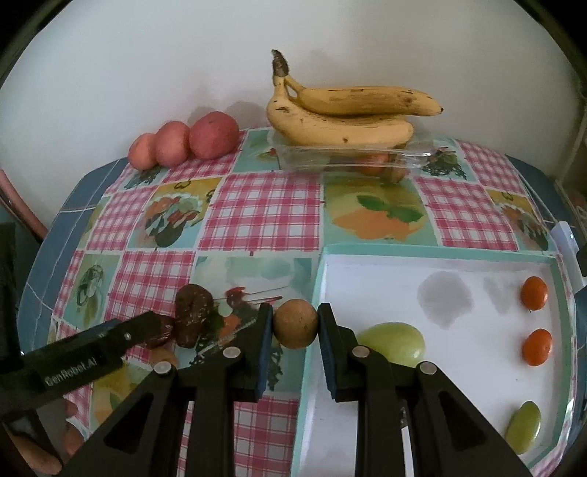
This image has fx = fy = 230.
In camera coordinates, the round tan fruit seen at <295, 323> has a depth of 10 centimeters.
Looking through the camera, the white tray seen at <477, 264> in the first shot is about 16 centimeters away.
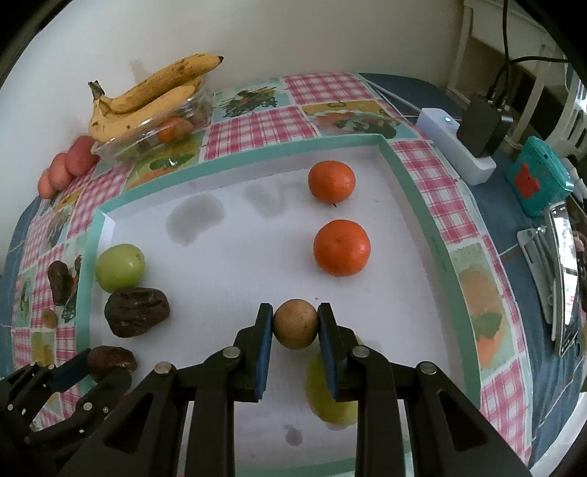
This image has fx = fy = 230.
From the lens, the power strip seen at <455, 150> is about 18 centimeters away.
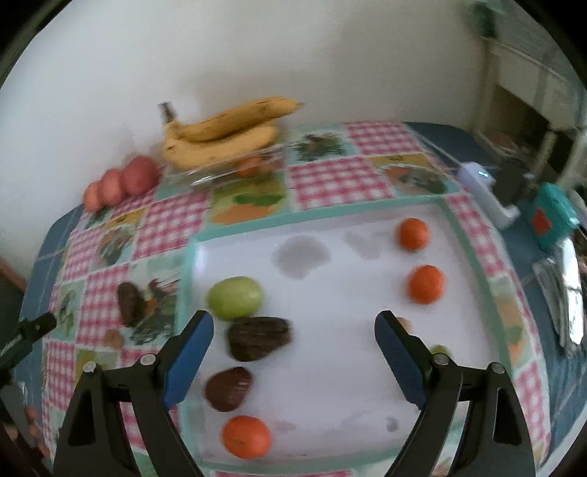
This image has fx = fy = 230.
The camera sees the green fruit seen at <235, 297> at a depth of 18 centimeters.
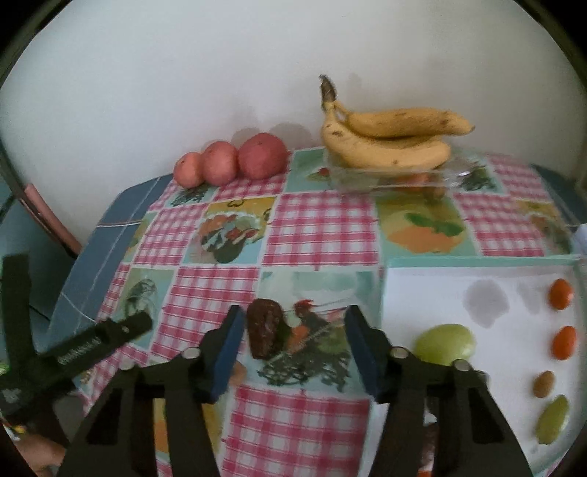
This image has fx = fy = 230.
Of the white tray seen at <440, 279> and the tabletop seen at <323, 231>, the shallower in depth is the white tray.
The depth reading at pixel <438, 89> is 23 centimeters.
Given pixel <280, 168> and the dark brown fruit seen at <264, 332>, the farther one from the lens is pixel <280, 168>.
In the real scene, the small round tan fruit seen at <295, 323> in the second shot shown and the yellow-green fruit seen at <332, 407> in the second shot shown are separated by 5 centimeters, point to point.
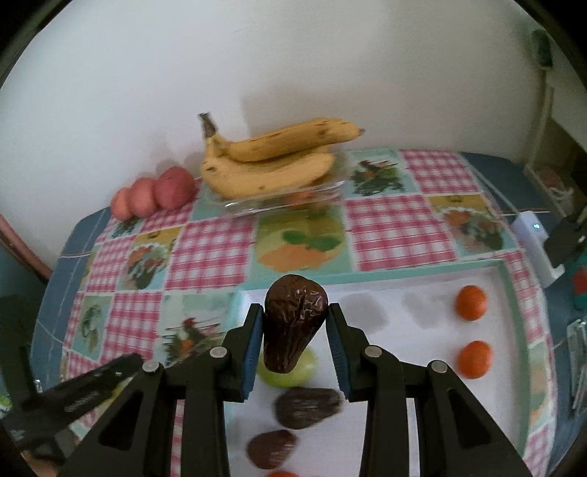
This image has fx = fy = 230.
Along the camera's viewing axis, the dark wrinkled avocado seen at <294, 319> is 10 centimeters out.
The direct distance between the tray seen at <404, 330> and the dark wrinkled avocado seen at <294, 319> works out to 13 centimeters.
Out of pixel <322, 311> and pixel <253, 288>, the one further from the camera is pixel <253, 288>.
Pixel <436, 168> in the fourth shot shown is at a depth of 22 centimeters.
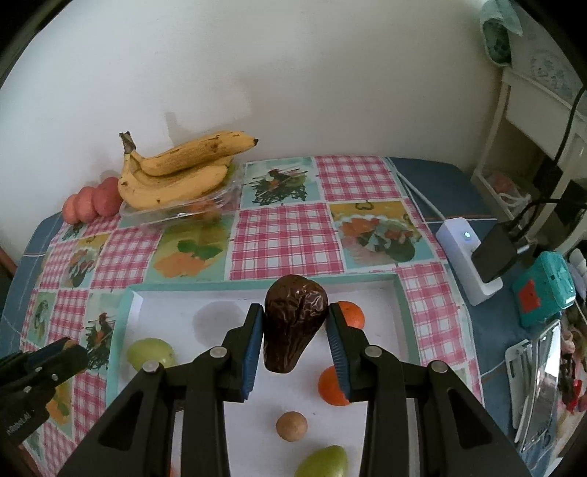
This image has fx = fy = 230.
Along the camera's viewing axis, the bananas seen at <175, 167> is 26 centimeters out.
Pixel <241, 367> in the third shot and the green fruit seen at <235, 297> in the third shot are 6 centimeters apart.
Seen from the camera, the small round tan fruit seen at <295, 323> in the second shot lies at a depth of 10 centimeters.
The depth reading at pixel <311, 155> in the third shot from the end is 36 centimeters.
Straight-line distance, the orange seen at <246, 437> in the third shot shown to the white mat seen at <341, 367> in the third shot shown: 10 centimeters.
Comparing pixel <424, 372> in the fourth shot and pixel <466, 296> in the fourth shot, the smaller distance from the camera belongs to pixel <424, 372> in the fourth shot.
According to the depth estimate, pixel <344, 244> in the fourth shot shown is 23 centimeters from the camera.
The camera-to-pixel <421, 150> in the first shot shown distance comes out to 18 centimeters.
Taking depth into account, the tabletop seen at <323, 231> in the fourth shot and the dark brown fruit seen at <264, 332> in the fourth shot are 13 centimeters apart.
